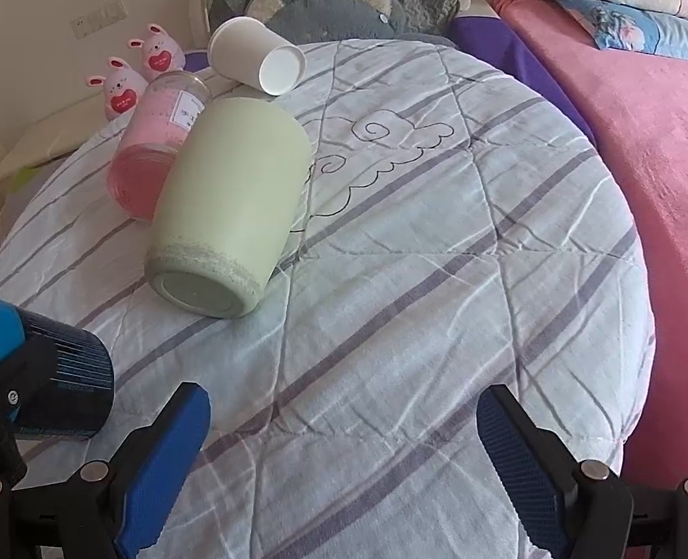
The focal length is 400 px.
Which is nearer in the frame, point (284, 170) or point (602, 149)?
point (284, 170)

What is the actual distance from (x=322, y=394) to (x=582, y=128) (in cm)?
56.8

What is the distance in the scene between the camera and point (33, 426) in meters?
0.124

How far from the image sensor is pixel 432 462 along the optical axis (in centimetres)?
14.1

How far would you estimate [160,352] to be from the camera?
198 mm

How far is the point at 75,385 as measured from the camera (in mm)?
151

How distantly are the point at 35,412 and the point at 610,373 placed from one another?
0.251 metres

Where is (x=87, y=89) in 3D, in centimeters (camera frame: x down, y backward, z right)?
(-77.4, -125.3, -103.7)

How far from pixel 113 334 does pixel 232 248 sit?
108mm

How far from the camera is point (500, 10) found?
0.841 metres

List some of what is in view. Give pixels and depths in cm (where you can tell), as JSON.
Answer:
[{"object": "pink glass jar", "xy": [157, 145]}, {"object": "pale green cup", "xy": [232, 203], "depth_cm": 17.7}, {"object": "striped quilt", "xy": [415, 295], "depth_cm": 18.9}, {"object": "white paper cup", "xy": [255, 57], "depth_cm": 31.8}]

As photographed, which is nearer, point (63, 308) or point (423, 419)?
point (423, 419)

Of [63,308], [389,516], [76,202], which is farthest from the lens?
[76,202]

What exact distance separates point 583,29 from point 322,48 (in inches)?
29.04

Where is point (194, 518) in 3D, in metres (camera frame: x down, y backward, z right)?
(0.102, -0.141, -0.064)

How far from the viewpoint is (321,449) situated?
0.152m

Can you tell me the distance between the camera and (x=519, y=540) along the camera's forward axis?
116mm

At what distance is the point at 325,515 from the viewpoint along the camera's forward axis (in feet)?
0.443
